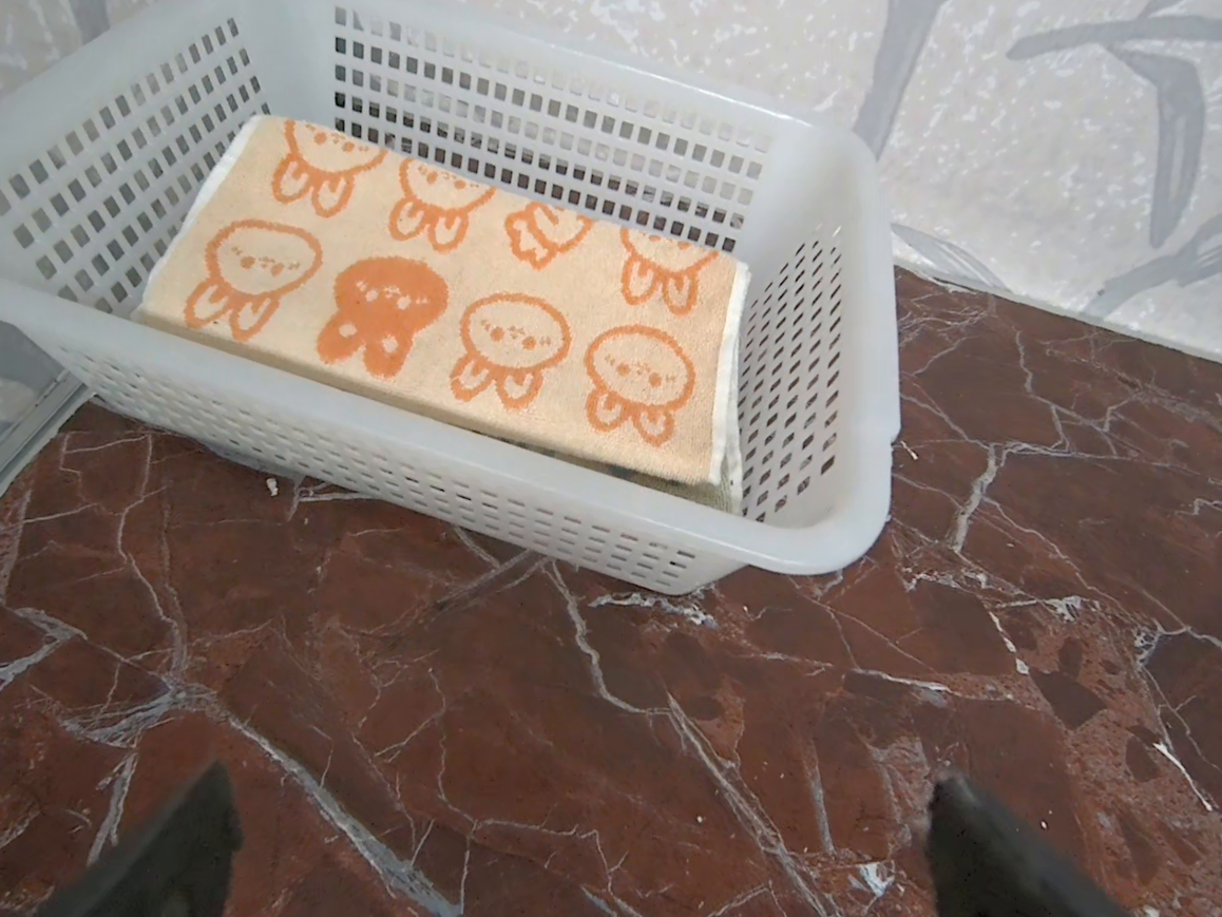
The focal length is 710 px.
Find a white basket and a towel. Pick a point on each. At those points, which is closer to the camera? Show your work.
White basket: pixel (29, 227), depth ≈ 28.1 cm
Towel: pixel (542, 324), depth ≈ 32.9 cm
Comparison: 28.1 < 32.9
Answer: white basket
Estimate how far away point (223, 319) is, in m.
0.304
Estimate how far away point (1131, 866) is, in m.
0.275
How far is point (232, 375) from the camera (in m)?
0.217
